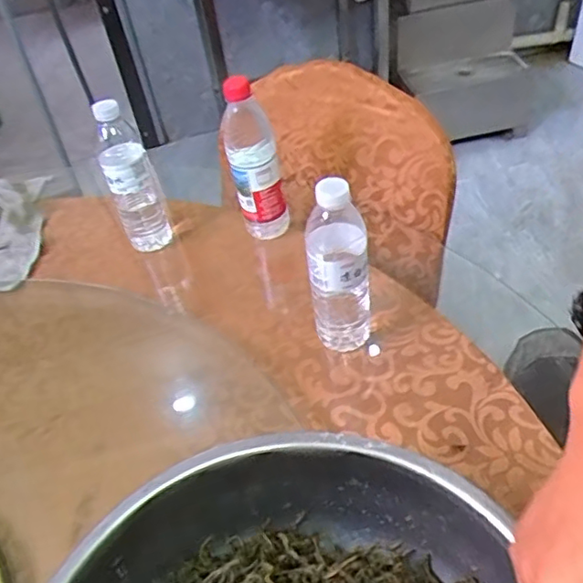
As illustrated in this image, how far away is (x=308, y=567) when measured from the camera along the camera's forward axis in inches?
17.20

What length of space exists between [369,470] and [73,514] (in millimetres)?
325

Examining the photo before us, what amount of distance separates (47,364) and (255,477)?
370mm

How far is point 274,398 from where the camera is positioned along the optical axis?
63.9cm

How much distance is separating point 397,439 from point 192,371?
0.801 feet

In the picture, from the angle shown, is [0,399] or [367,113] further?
[367,113]

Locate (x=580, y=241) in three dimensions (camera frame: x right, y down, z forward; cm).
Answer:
(86.7, -14.9, 175.6)

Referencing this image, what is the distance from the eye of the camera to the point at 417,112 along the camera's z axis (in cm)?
76.8

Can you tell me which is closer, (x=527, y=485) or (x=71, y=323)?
(x=527, y=485)

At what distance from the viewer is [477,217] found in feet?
6.215

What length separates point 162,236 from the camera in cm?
85.4

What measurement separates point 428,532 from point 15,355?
0.559 metres

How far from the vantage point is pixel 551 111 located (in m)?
2.202

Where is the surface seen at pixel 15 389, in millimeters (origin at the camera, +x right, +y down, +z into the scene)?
(-327, 117, 696)

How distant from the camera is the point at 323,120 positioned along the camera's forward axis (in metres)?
0.840

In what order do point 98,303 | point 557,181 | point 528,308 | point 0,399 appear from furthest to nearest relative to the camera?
point 557,181, point 528,308, point 98,303, point 0,399

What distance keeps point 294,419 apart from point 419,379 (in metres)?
0.145

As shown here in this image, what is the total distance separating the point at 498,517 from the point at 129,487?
37.7cm

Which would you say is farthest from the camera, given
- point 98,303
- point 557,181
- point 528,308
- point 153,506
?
point 557,181

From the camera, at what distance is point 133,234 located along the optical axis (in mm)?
839

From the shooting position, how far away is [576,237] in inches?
69.99

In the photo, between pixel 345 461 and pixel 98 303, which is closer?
pixel 345 461

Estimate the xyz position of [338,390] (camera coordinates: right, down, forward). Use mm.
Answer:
(52, 110, 651)
